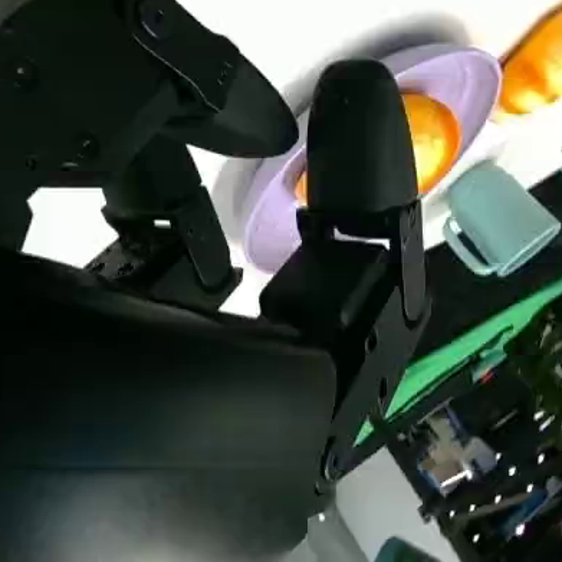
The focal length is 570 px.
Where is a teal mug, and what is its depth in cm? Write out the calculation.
Location: (496, 227)
Edges: (458, 256), (525, 189)
Size in pixels = √((525 - 458)² + (256 - 189)²) = 95 px
Real size ≈ 9.5 cm
Depth = focal length · real size / size in pixels = 570 · 9.5 / 95 = 57.0 cm
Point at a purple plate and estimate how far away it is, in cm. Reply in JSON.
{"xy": [460, 76], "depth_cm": 35.9}
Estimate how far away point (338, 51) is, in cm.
28.6
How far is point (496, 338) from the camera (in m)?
1.276
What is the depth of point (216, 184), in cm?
29.9
